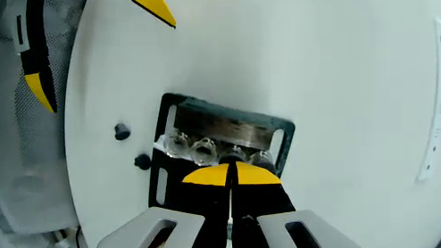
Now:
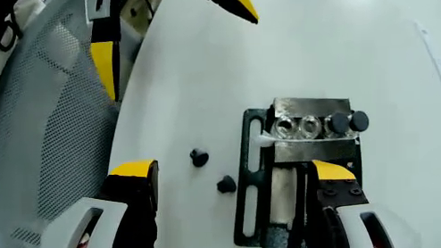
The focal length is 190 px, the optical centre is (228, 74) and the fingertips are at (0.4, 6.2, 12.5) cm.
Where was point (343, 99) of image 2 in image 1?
[267, 125]
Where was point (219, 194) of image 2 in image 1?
[136, 168]
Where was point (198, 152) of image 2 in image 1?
[120, 129]
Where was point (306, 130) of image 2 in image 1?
[200, 155]
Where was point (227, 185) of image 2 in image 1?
[140, 164]
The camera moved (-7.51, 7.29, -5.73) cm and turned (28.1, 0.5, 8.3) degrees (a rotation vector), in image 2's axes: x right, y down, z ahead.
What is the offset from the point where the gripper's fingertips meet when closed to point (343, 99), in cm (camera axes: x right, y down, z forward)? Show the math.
In image 1: (267, 125)
Lens distortion: large, but it has little effect on this depth
With the camera's turn undone = (267, 125) rotated by (-28.1, -0.5, -8.3) degrees = (294, 242)
Parallax in y = 242 − 99 = 143 px
Pixels from centre = 242 − 74 = 168 px
Depth = (focal length × move down − pixels from centre × move ahead) / parallax = (190 × 7.29 − 168 × (-5.73)) / 143 = (1385.1 − (-962.64)) / 143 = 2347.74 / 143 = 16.4 cm
Right of the camera ≈ 11.5 cm
Down from the camera ≈ 2.5 cm
From the fingertips = (right, down, depth) − fingertips = (11.5, 2.5, 16.4) − (0.4, 6.2, 12.5) = (11.1, -3.7, 3.9) cm
Between the fingers? no
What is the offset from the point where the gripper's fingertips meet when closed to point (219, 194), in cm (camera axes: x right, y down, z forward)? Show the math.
In image 1: (136, 168)
Lens distortion: too large to triangulate
Estimated depth ≈ 16.5 cm
Right of the camera ≈ -0.9 cm
Down from the camera ≈ 12.3 cm
From the fingertips = (right, down, depth) − fingertips = (-0.9, 12.3, 16.5) − (0.4, 6.2, 12.5) = (-1.3, 6.1, 4.0) cm
Between the fingers? no
